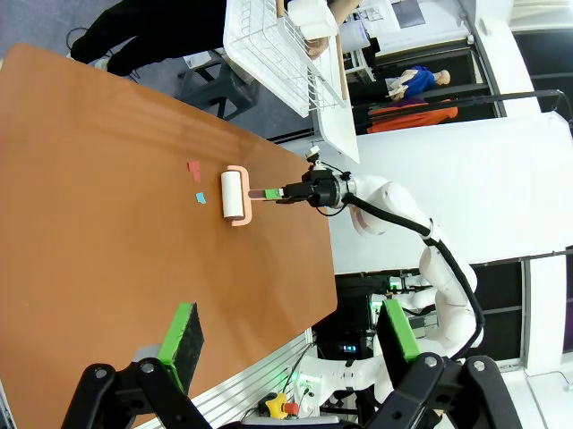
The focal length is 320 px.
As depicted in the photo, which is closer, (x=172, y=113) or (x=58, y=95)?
(x=58, y=95)

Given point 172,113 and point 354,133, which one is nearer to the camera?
point 172,113

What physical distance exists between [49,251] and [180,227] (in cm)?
25.9

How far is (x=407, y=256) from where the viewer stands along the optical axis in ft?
6.004

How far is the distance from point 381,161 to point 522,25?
3.161 metres

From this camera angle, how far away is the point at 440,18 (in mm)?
3156

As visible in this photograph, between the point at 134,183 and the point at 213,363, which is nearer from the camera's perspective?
the point at 134,183

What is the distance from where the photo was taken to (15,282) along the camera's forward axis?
0.288 m

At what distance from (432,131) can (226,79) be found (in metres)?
1.238

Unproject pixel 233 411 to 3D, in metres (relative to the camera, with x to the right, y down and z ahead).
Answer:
(-0.138, 0.500, 0.735)

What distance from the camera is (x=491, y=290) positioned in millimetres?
3363

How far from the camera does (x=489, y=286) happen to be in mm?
3378

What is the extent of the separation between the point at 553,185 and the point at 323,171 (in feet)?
5.539

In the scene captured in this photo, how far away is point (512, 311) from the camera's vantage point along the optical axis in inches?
128.64

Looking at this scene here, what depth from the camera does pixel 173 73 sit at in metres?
1.702

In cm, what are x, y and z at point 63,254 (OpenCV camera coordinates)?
(-29.6, 4.6, 35.8)

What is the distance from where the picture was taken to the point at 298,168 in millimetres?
1084

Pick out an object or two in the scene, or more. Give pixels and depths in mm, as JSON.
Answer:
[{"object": "scraps", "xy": [195, 170], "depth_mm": 630}, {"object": "roller", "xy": [234, 195], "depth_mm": 684}]
